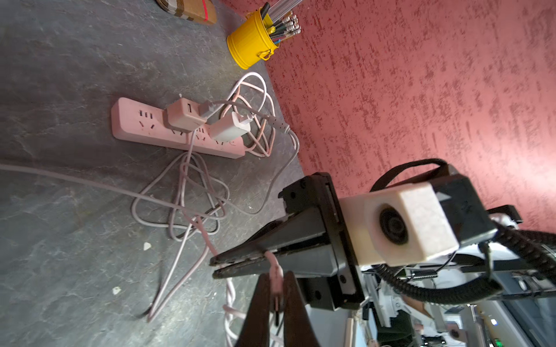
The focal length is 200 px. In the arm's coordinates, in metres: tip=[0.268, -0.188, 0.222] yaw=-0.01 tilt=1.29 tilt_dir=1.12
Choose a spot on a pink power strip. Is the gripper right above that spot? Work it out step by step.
Pink power strip: at (137, 125)
Spot straight below the gripper: (99, 297)
Error right in the image ~ -0.042 m (measured in the arm's xy plane; from this camera angle, the point appears right of the landing spot)
Error up in the image ~ 0.171 m
Image right, in the arm's axes = (cos(yaw), sin(yaw)) = (cos(-0.01), sin(-0.01)) = (1.000, -0.010)
Image up, in the arm's axes = (-sin(yaw), cos(yaw)) = (0.010, 1.000)
Move = error right * image right + error up * image up = -0.042 * (1.000, -0.010) + 0.171 * (0.010, 1.000) = (-0.040, 0.171) m
Target = tip + move = (0.268, -0.188) + (-0.040, 0.171) = (0.228, -0.017) m
Distance to move = sqrt((-0.040)**2 + 0.171**2) = 0.176 m
Lined up (within 0.02 m)? 0.176 >= 0.02, so no
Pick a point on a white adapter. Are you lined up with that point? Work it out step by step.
White adapter: at (232, 125)
Spot straight below the gripper: (99, 297)
Error right in the image ~ 0.061 m
Error up in the image ~ 0.228 m
Image right, in the arm's axes = (cos(yaw), sin(yaw)) = (cos(-0.01), sin(-0.01)) = (1.000, -0.010)
Image up, in the arm's axes = (-sin(yaw), cos(yaw)) = (0.010, 1.000)
Move = error right * image right + error up * image up = 0.061 * (1.000, -0.010) + 0.228 * (0.010, 1.000) = (0.063, 0.227) m
Target = tip + move = (0.268, -0.188) + (0.063, 0.227) = (0.331, 0.039) m
Distance to move = sqrt(0.063**2 + 0.227**2) = 0.236 m
Lined up (within 0.02 m)? 0.236 >= 0.02, so no
